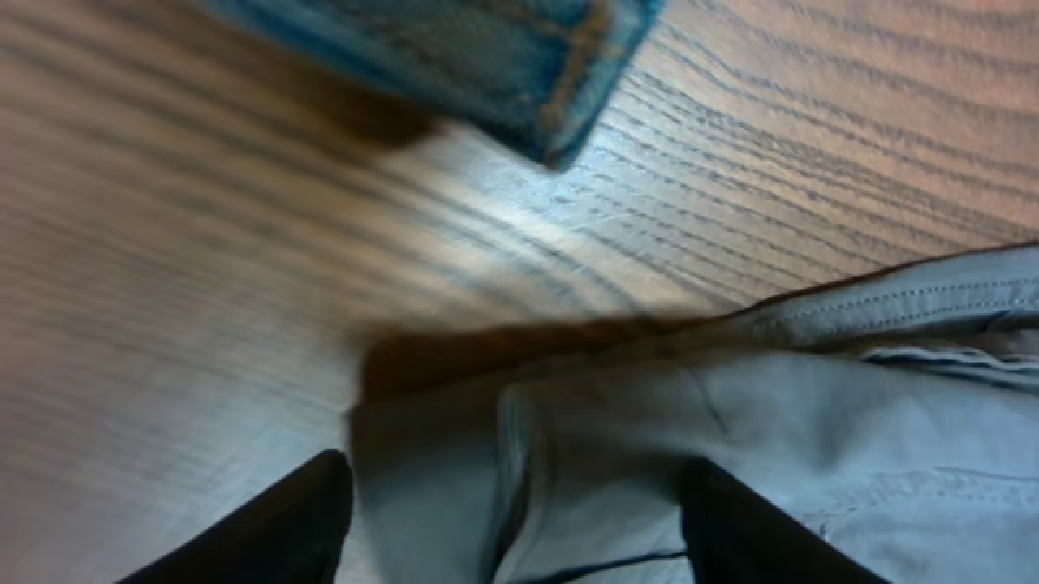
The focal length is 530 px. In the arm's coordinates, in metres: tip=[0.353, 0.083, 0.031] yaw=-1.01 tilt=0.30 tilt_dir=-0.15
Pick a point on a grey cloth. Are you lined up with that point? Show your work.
Grey cloth: at (517, 463)
Where the gripper would land: (509, 459)
Offset right in the image ≈ 0.002 m
Offset up in the image ≈ -0.001 m
Image right, in the arm's axes = (cos(yaw), sin(yaw)) = (cos(-1.01), sin(-1.01)) = (0.532, -0.847)
Image up, in the arm's axes = (-sin(yaw), cos(yaw)) = (0.847, 0.532)
Move = offset right × image right + offset up × image up = 0.002 × (0.532, -0.847) + (-0.001) × (0.847, 0.532) = (0.000, -0.002) m
Target = tip + move = (0.353, 0.083) + (0.000, -0.002) = (0.353, 0.081) m
Length of the move = √(0.000² + (-0.002)²) = 0.002 m
Lined up (within 0.02 m)? 0.002 < 0.02, so yes
